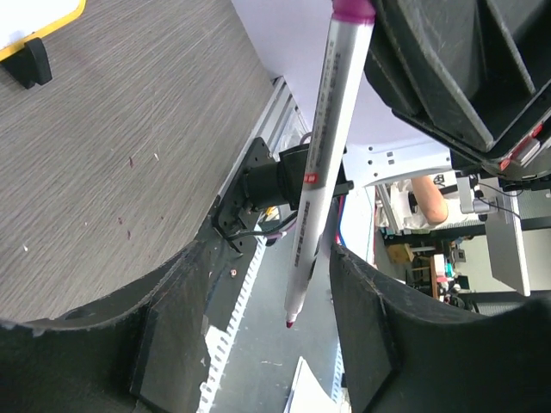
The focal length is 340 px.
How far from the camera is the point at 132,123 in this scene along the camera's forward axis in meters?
0.34

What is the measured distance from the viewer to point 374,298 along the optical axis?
3.30 inches

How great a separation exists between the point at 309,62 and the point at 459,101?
0.61 metres

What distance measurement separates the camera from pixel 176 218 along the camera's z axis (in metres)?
0.38

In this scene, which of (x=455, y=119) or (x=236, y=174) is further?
(x=236, y=174)

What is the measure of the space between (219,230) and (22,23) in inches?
10.80

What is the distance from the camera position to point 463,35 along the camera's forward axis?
0.09m

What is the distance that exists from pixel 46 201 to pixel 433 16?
0.28m

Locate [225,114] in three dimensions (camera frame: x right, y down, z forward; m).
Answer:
(-0.075, -0.137, 0.496)

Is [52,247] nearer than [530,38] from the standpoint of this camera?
No

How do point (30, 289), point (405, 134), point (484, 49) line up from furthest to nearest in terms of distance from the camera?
point (405, 134)
point (30, 289)
point (484, 49)

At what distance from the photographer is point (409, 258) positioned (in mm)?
5141

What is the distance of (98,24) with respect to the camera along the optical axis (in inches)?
12.86

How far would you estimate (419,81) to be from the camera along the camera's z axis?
9.8 cm

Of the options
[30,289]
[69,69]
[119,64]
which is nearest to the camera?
[30,289]

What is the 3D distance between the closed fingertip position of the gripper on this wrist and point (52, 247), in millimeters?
201

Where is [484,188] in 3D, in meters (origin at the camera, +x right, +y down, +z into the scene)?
(0.553, -0.054, 0.891)

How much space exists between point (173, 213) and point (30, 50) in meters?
0.19

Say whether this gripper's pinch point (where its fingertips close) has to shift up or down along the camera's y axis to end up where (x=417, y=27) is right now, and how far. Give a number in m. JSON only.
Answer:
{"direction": "up", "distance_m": 0.062}

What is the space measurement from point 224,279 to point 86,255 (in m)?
0.18

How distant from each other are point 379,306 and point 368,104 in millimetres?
685

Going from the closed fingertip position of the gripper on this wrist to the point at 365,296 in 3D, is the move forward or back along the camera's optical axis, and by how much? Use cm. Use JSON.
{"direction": "back", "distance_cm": 5.8}

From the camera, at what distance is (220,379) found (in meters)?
0.39

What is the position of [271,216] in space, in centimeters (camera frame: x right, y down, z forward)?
(-0.8, 1.3, 56.0)

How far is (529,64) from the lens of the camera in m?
0.11

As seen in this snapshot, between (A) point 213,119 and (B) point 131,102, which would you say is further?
(A) point 213,119

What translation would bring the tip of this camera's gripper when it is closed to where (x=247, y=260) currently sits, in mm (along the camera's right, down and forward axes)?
(-38, 56, 333)
